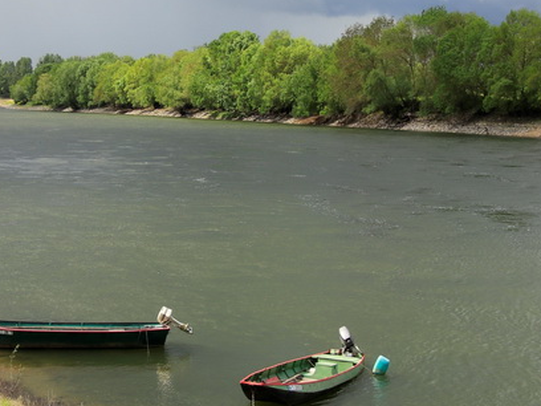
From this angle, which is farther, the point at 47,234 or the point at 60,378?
the point at 47,234

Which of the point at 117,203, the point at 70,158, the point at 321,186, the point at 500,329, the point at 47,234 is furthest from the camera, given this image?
the point at 70,158

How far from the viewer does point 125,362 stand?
2027cm

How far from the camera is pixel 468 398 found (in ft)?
62.0

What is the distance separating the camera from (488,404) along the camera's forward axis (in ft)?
61.2

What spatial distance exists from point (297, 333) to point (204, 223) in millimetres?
16717

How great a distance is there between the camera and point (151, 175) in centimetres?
5758

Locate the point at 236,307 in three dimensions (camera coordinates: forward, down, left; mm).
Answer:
(25226, 3458, 1149)

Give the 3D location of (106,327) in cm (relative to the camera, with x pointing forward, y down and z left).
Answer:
(2081, 346, 456)

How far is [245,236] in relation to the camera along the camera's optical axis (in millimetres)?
35775

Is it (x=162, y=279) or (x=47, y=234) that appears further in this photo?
(x=47, y=234)

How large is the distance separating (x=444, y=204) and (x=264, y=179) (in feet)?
48.3

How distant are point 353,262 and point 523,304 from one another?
7.23 metres

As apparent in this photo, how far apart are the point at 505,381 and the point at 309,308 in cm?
711

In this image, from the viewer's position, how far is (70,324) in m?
20.9

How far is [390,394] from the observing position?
18925 mm

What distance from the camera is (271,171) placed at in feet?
201

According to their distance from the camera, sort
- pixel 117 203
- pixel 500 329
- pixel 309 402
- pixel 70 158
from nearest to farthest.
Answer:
pixel 309 402 < pixel 500 329 < pixel 117 203 < pixel 70 158

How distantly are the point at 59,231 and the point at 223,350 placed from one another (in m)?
17.5

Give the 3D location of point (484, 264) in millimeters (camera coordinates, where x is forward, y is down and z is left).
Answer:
(32188, 2525, -8755)

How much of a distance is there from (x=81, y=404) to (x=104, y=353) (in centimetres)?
335

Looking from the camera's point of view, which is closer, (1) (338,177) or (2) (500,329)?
(2) (500,329)

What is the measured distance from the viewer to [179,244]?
111 feet
